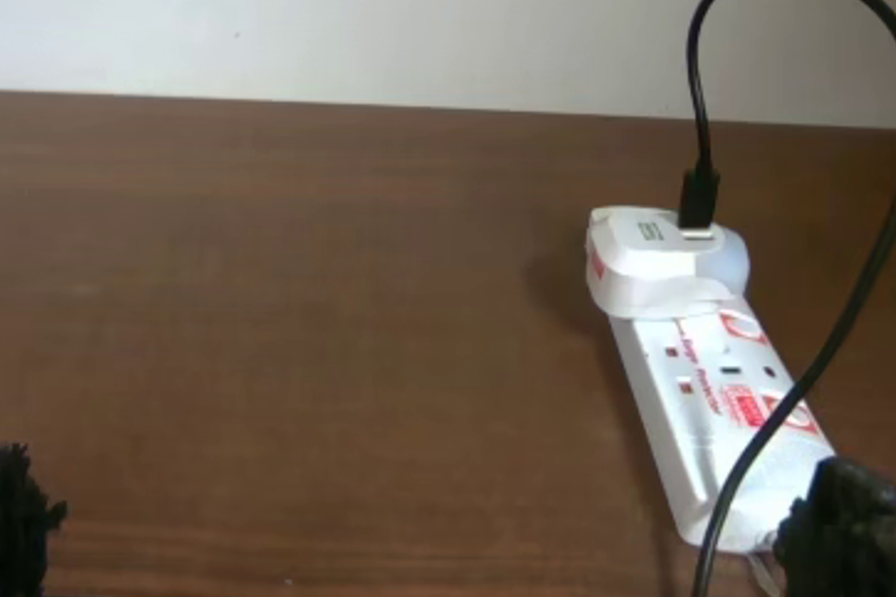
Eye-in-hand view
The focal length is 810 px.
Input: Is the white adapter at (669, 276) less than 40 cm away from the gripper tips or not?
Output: yep
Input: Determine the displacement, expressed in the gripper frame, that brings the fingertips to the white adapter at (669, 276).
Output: 10.6 cm to the right; 10.7 cm down; 23.5 cm forward
